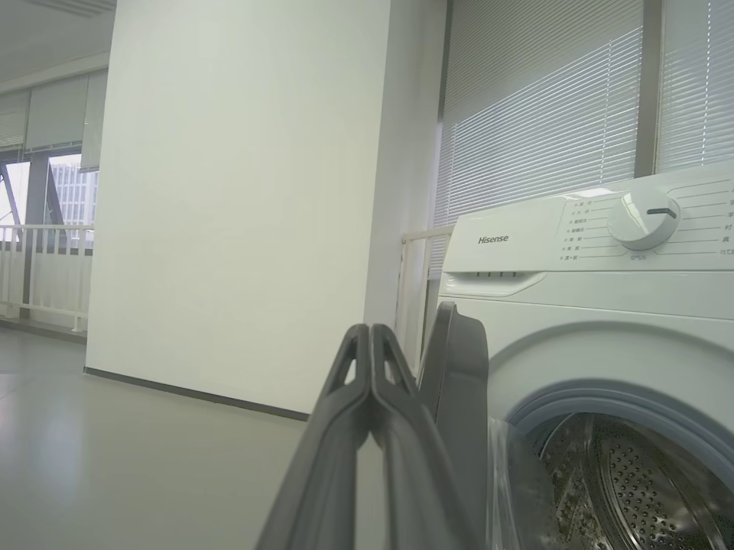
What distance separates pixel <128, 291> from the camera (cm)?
224.8 centimetres
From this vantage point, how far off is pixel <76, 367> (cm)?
258.0 centimetres
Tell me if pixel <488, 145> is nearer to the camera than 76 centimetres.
no
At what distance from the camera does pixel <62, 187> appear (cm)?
352.5 centimetres
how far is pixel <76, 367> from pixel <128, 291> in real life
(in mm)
916 millimetres
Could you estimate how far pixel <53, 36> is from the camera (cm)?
333.2 centimetres
